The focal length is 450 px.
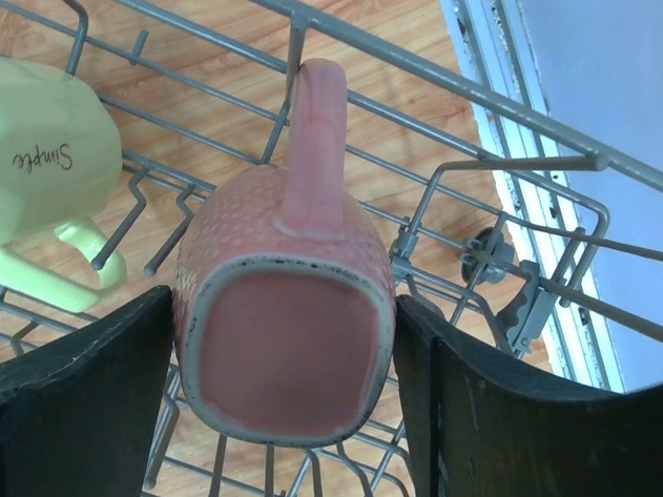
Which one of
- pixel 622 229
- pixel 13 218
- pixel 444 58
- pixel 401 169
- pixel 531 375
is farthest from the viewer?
pixel 622 229

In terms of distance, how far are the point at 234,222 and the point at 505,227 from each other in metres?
0.217

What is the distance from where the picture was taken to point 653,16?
228 millimetres

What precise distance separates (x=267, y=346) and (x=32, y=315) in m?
0.224

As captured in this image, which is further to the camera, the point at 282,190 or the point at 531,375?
the point at 282,190

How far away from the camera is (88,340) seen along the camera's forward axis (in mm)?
95

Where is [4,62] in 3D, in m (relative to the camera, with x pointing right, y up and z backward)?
(-0.130, 0.074, -0.168)

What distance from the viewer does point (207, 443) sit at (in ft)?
0.984

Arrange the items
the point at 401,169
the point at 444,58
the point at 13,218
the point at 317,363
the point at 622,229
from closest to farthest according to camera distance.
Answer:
the point at 317,363 → the point at 13,218 → the point at 401,169 → the point at 444,58 → the point at 622,229

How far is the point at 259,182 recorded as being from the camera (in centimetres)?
12.9

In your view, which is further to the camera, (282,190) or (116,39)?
(116,39)

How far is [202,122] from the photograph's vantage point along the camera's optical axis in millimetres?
267

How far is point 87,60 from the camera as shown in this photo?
0.832 ft

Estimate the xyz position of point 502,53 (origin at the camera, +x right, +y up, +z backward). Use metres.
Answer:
(0.111, 0.127, -0.299)

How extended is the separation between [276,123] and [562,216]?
0.198 m

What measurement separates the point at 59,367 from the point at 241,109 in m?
0.216

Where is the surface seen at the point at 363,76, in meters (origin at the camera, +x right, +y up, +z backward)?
(0.019, 0.104, -0.273)

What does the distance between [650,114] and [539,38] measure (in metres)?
0.090

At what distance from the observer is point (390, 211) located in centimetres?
28.8

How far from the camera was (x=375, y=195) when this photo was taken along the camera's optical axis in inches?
11.22

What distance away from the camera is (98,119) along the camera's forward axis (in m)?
0.205

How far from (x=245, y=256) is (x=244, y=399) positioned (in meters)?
0.040
